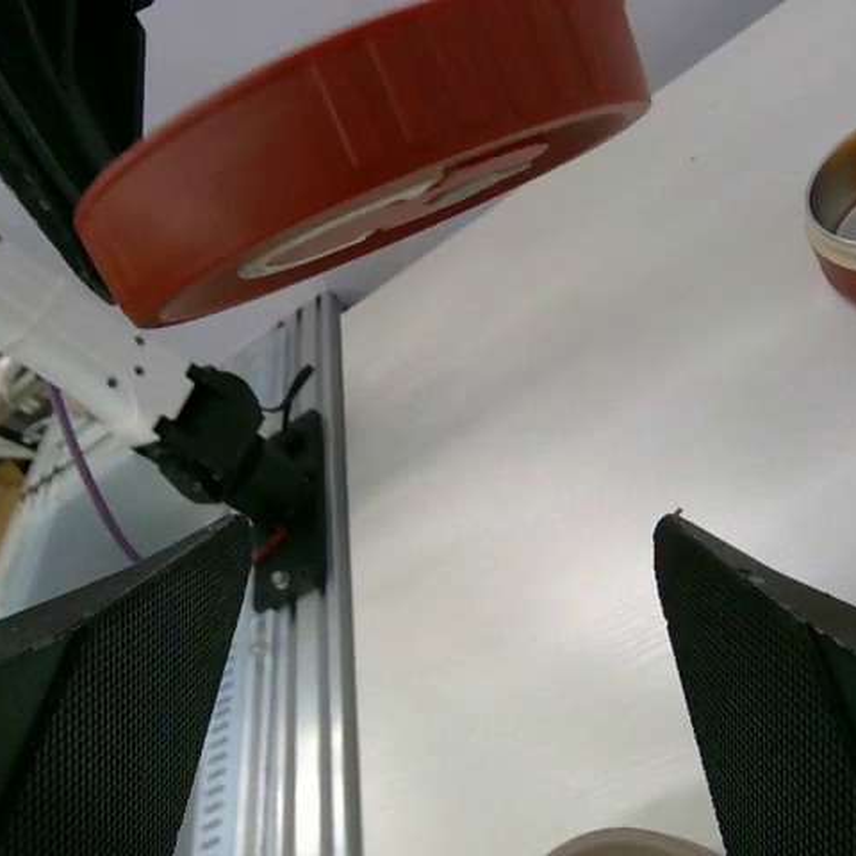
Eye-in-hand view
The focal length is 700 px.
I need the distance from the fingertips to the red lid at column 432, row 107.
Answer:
3.3 inches.
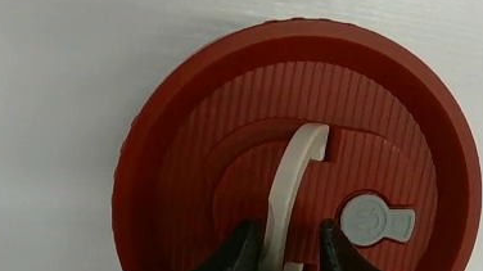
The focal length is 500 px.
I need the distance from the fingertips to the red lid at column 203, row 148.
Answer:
1.4 inches.
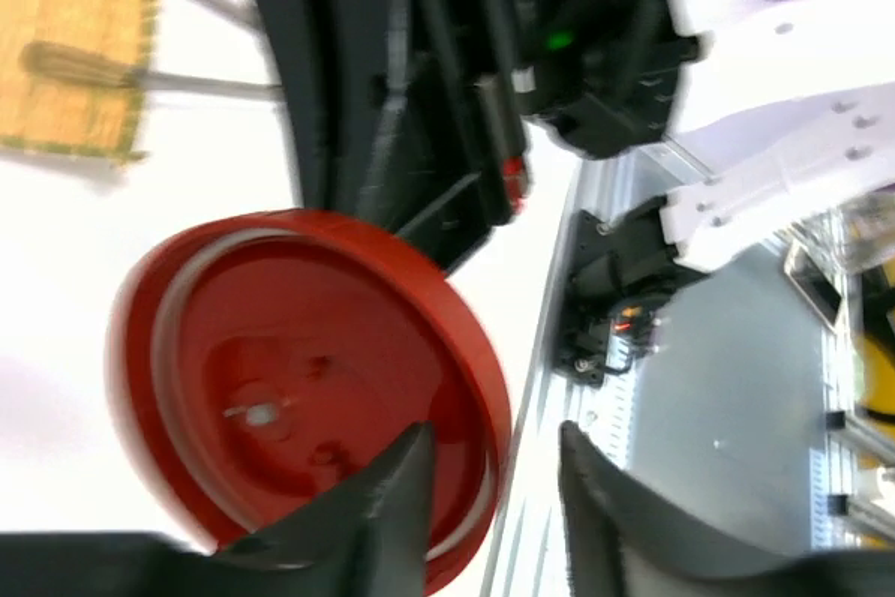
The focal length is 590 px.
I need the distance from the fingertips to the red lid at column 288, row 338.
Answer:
2.4 inches.
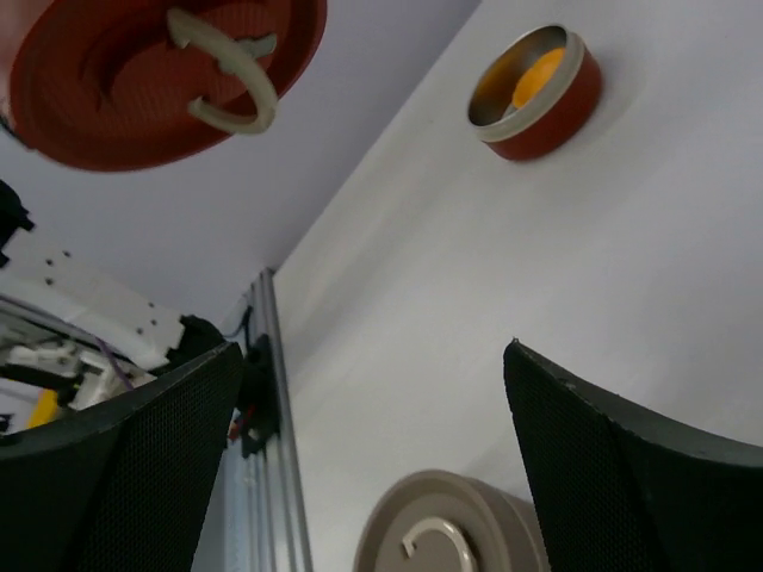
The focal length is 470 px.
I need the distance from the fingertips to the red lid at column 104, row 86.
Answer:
4.9 inches.
